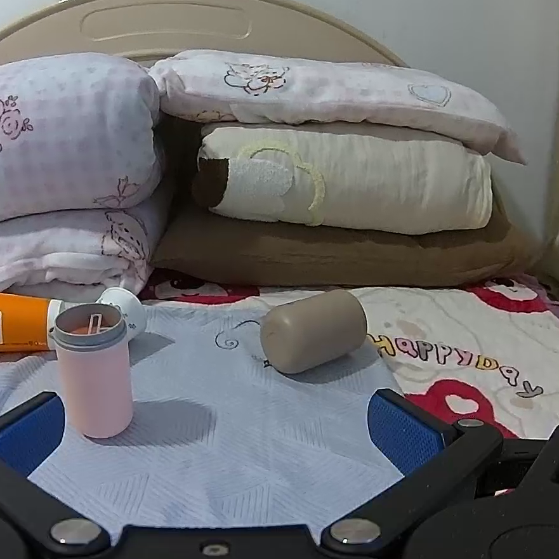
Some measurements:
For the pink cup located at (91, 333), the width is 6.1 centimetres.
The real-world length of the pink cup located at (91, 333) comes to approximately 12.4 centimetres.
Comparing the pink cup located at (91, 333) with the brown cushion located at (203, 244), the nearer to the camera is the pink cup.
